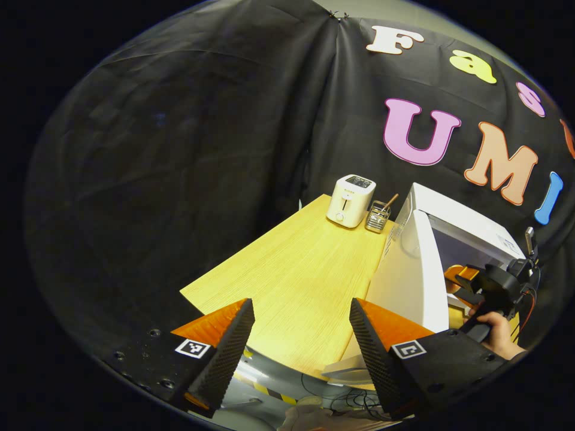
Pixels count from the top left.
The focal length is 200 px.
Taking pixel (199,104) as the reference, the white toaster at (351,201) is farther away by 255 mm.
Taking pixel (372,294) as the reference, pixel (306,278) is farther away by 92 mm.
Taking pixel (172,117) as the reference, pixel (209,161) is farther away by 138 mm.
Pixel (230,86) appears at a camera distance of 414 mm.
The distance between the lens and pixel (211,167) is 493 mm.
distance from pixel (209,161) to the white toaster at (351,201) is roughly 477 mm
